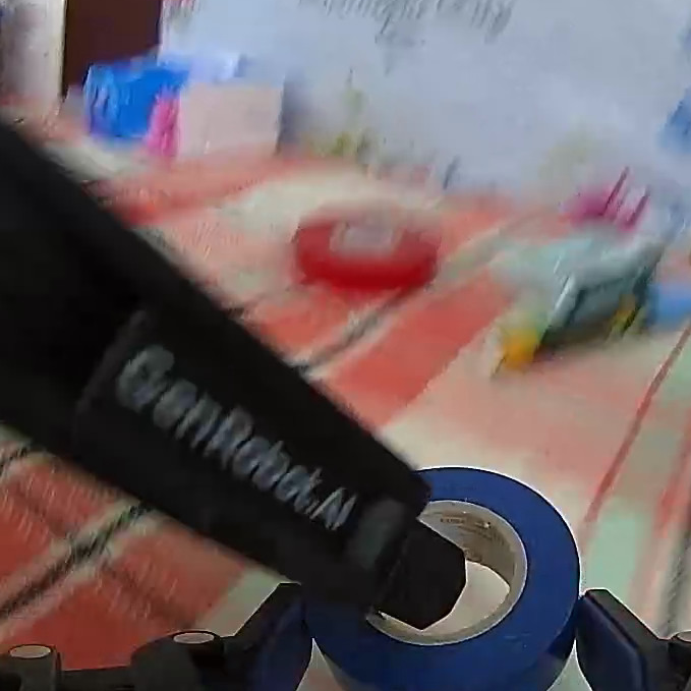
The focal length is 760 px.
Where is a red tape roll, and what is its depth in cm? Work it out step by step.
Position in the image: (357, 251)
Edges: (293, 250), (438, 250)
Apparent span = 438 − 293 = 145 px
Actual span ≈ 6.9 cm
Depth = focal length × actual span ÷ apparent span = 760 × 6.9 ÷ 145 = 36.2 cm
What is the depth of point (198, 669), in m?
0.09
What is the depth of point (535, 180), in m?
0.49
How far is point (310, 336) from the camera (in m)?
0.30
